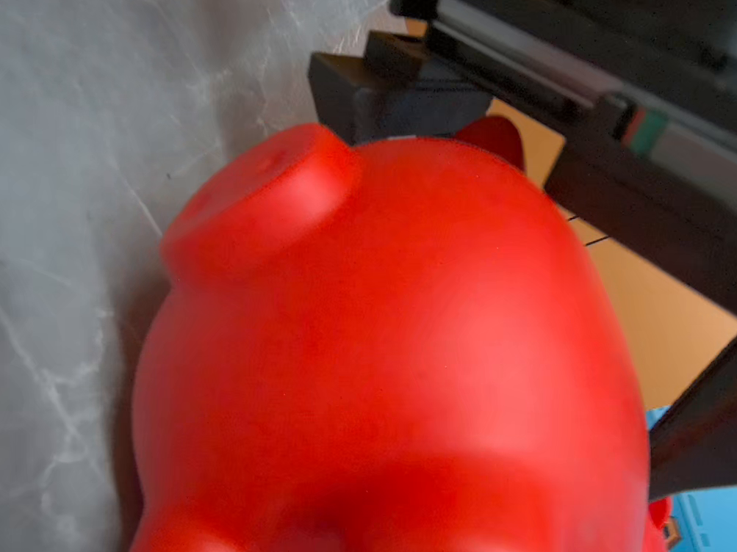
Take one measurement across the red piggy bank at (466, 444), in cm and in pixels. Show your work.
True size ≈ 9.2 cm
Edge pixels: (133, 410), (648, 463)
Size in the image = √((648 - 133)² + (463 - 410)²) = 518 px
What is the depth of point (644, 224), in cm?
8.4
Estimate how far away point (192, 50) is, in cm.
17.0
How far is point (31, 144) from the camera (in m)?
0.104
